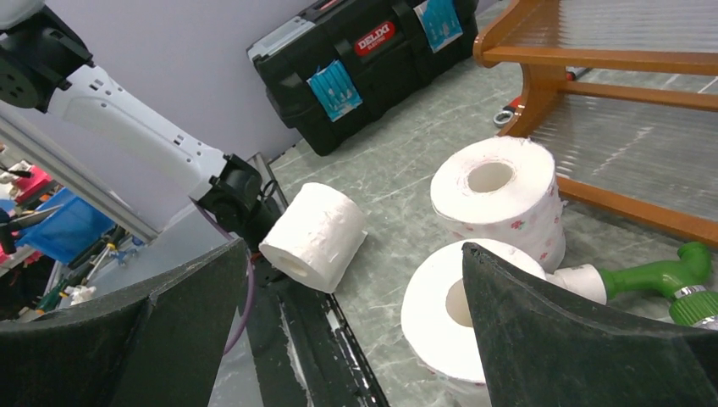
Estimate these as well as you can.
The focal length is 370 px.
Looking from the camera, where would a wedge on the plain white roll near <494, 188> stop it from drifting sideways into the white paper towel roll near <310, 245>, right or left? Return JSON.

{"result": "left"}

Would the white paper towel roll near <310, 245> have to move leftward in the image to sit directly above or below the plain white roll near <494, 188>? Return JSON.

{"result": "no"}

